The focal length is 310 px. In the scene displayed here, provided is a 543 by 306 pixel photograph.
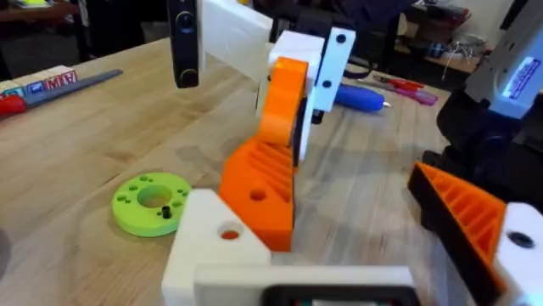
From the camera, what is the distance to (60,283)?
27.8 centimetres

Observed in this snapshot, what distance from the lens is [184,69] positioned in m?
0.34

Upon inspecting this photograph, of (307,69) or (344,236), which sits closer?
(307,69)

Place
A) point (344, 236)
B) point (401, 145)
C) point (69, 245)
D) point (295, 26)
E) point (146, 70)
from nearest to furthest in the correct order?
point (295, 26) < point (69, 245) < point (344, 236) < point (401, 145) < point (146, 70)

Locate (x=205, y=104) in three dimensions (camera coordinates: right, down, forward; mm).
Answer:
(-120, -97, 587)

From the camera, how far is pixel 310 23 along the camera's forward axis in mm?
233

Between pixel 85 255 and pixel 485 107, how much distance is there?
465mm

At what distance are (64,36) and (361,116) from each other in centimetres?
324.4

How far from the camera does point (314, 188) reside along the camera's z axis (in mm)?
438

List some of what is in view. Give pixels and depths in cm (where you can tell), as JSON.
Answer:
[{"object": "small dark screw-like pin", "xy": [166, 211], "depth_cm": 32.9}, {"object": "holder", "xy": [212, 246]}]

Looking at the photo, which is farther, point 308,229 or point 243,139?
point 243,139

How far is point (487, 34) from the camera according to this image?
1.80 metres

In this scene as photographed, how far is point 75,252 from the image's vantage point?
0.30 m

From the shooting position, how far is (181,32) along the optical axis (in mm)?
314

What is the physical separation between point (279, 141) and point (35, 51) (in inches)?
124.68

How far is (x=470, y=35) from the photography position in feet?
5.99

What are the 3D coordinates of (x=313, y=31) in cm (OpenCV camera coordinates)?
(3.4, -9.5, 23.6)

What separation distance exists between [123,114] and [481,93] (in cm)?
52.0
